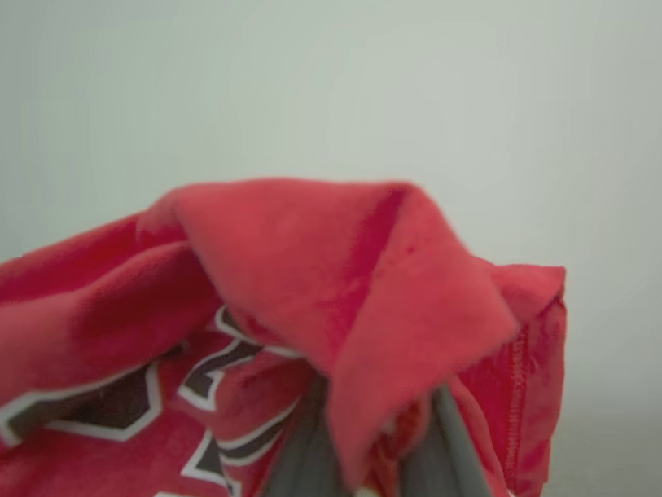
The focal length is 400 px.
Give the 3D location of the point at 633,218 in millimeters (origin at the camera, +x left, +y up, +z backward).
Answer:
(-471, 48, -565)

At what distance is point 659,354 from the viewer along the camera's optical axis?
0.592 m

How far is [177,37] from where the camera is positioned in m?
0.682

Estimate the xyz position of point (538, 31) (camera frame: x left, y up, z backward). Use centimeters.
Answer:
(-29.8, 31.6, -55.1)

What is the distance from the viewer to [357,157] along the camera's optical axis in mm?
654

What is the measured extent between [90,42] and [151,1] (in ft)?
0.426

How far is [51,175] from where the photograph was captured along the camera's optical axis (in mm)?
791

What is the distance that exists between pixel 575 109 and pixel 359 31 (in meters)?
0.345

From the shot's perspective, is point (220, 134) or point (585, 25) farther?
point (220, 134)

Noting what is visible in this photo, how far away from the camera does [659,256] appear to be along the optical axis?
0.563 m

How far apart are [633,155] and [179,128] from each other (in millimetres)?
728

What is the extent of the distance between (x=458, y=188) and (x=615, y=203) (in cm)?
24.6

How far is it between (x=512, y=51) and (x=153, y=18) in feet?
1.850

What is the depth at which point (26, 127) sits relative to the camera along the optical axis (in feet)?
2.568

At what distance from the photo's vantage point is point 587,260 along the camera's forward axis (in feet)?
1.952

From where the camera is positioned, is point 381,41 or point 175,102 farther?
point 175,102

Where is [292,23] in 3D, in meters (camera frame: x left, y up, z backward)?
(0.057, 0.344, -0.635)

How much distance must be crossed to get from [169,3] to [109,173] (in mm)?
301

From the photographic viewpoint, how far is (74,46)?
72.7 centimetres

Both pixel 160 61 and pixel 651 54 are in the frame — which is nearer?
pixel 651 54

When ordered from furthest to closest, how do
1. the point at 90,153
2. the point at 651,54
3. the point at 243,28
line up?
1. the point at 90,153
2. the point at 243,28
3. the point at 651,54

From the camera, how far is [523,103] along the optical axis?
57.5 centimetres

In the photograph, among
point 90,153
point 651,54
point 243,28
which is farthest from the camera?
point 90,153
